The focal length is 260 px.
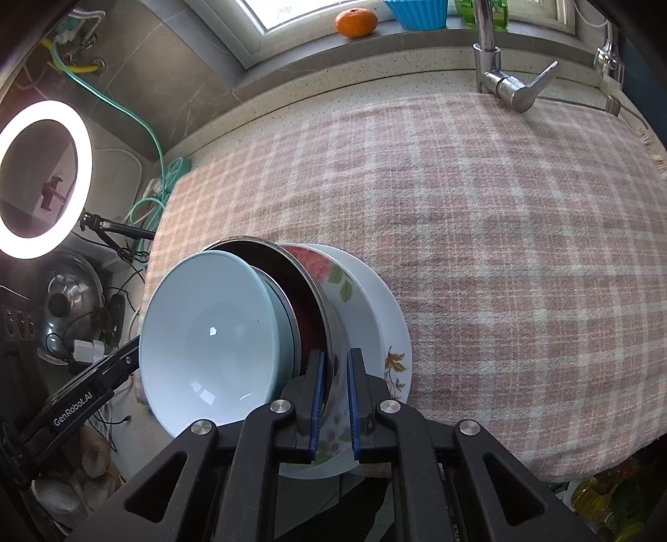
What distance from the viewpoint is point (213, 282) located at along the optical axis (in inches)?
5.21

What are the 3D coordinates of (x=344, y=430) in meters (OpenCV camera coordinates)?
(0.006, 0.092, 0.151)

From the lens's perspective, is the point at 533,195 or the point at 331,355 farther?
the point at 533,195

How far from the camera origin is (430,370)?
18.3cm

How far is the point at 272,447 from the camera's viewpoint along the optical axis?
61mm

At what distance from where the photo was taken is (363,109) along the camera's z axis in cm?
28.8

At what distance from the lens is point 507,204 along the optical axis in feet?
0.619

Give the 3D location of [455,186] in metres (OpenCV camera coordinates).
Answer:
(0.115, -0.098, 0.212)

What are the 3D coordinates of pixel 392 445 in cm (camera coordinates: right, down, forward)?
(1.7, 4.7, 6.6)

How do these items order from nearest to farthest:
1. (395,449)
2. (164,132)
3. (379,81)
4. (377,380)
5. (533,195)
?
(395,449)
(377,380)
(533,195)
(379,81)
(164,132)

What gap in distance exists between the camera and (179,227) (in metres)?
0.372

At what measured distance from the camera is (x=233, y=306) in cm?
13.2

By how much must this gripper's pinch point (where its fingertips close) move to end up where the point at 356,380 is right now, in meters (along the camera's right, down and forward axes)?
(0.007, -0.001, -0.034)

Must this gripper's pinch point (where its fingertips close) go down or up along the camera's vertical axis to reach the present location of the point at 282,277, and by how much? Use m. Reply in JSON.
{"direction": "up", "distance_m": 0.043}

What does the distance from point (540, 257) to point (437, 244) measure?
97 mm

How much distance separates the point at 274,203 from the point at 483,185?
23.0 centimetres

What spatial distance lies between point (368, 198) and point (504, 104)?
9.46 inches

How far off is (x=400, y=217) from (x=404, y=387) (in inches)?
5.78

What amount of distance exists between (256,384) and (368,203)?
191 millimetres

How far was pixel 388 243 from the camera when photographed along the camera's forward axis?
222 mm

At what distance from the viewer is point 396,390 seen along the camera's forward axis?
0.545ft

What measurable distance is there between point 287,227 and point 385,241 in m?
0.110

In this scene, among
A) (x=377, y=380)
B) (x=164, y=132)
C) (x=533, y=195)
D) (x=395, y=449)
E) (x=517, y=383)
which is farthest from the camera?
(x=164, y=132)

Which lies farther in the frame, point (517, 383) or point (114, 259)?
point (114, 259)

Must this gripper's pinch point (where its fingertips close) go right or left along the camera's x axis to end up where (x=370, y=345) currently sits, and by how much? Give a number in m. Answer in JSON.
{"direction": "right", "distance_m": 0.022}

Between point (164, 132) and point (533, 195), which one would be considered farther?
point (164, 132)

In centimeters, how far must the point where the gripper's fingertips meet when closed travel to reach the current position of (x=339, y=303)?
5.9
